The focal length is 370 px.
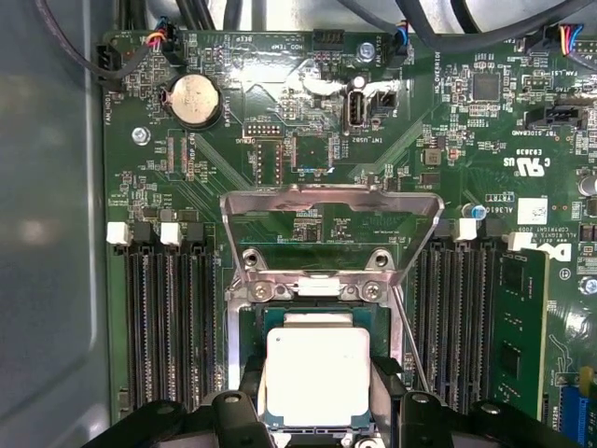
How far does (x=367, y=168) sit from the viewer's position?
0.16 meters

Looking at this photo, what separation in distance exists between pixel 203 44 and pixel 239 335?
4.96 inches

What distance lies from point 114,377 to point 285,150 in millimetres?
126

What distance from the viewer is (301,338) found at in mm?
152

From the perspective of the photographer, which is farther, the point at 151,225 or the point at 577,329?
the point at 577,329

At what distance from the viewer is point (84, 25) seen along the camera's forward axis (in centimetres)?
14.6

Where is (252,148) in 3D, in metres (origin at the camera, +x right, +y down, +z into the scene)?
(-0.019, -0.035, 0.159)

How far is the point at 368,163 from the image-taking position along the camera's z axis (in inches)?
6.30

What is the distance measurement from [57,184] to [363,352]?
13.4cm

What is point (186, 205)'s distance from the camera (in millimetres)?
160

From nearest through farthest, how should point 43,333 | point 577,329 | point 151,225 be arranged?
point 43,333 < point 151,225 < point 577,329

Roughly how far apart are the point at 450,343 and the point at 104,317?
0.498 ft

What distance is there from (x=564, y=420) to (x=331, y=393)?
0.358 ft

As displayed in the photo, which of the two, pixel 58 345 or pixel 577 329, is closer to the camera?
pixel 58 345

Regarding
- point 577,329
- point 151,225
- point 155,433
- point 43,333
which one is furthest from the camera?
point 577,329

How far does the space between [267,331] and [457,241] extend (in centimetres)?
8.7

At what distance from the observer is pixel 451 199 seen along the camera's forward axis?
161 millimetres

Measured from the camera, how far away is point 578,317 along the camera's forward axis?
0.541 feet

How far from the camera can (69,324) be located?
13.9 cm

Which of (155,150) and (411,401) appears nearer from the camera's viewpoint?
(411,401)

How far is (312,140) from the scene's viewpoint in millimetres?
159

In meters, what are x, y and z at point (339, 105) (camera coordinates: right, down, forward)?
(0.018, -0.053, 0.158)

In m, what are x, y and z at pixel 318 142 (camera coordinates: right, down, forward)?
(0.009, -0.037, 0.159)
